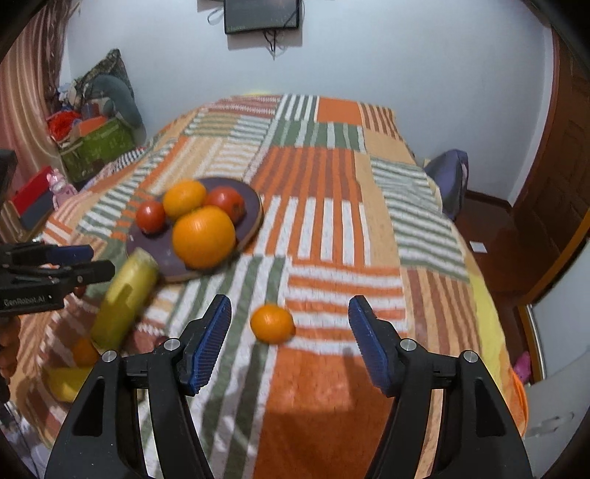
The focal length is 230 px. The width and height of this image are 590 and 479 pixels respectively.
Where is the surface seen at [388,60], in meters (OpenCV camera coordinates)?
(0.540, -0.996, 0.841)

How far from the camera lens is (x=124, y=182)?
15.60 inches

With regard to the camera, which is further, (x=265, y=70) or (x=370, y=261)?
(x=265, y=70)

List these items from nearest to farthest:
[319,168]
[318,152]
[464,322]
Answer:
[464,322]
[319,168]
[318,152]

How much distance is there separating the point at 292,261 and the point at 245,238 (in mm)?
57

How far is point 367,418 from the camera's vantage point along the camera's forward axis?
0.124m

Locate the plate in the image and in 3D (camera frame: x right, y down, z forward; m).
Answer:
(254, 206), at (-0.041, -0.047, 0.278)

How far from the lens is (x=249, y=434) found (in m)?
0.114

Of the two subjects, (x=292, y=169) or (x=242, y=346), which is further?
(x=292, y=169)

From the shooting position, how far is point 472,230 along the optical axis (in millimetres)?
1102

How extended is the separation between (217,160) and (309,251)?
0.283 metres

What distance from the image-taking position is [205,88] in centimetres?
107.0

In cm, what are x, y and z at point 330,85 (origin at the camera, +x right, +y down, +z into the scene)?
(23.5, -87.8, 102.2)

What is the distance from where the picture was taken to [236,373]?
0.488 ft

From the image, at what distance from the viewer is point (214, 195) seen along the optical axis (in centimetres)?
25.4

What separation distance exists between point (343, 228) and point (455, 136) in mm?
1473

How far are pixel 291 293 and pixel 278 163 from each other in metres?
0.268

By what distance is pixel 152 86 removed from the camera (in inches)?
40.33
